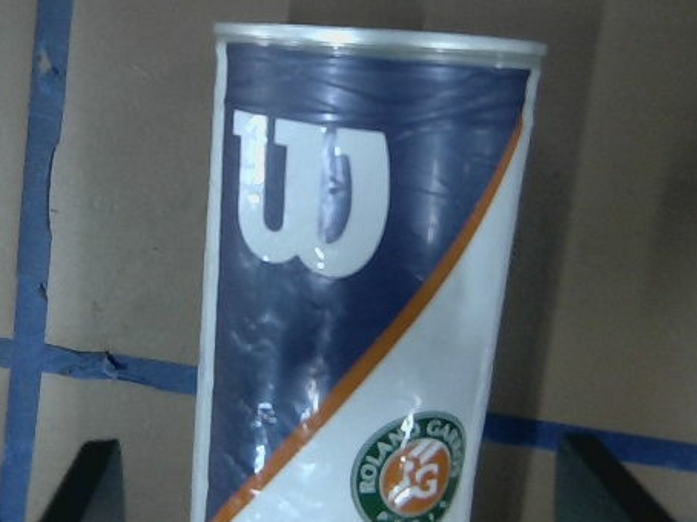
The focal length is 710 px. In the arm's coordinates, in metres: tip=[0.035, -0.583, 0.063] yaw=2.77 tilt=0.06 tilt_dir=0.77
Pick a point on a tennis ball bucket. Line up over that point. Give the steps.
Tennis ball bucket: at (364, 320)
Going straight down, the gripper lands at: (335, 458)
Gap right in the picture ≈ 0.006 m
Gap up in the picture ≈ 0.034 m
Picture right, in the arm's axes = (cos(yaw), sin(yaw)) = (cos(2.77), sin(2.77)) = (-0.932, 0.363)
Picture up, in the arm's axes = (-sin(yaw), cos(yaw)) = (-0.363, -0.932)
Move = gap right * picture right + gap up * picture up = 0.006 * (-0.932, 0.363) + 0.034 * (-0.363, -0.932) = (-0.018, -0.030) m
Goal = tip + move = (0.035, -0.583) + (-0.018, -0.030) = (0.017, -0.613) m
Length of the move = sqrt((-0.018)^2 + (-0.030)^2) = 0.035 m
Lined up to begin with (within 0.02 m)? 0.035 >= 0.02, so no
